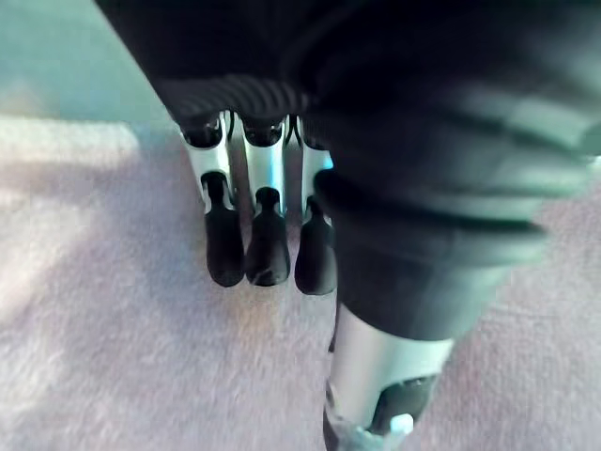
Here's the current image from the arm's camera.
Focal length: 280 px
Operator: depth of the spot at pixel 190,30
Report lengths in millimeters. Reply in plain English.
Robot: The depth of the spot at pixel 190,30 is 68 mm.
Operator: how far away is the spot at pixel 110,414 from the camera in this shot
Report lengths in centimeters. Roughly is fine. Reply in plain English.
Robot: The distance between the lens and the spot at pixel 110,414 is 11 cm.
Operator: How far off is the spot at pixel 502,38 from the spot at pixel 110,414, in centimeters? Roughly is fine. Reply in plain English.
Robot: The straight-line distance between the spot at pixel 110,414 and the spot at pixel 502,38 is 16 cm.
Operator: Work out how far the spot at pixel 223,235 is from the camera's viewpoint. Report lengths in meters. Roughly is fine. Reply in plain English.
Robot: The spot at pixel 223,235 is at a depth of 0.14 m.
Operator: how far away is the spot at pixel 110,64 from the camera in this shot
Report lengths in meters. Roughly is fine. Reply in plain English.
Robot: The range from the camera to the spot at pixel 110,64 is 0.15 m.
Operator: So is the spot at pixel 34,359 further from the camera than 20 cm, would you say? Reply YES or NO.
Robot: NO
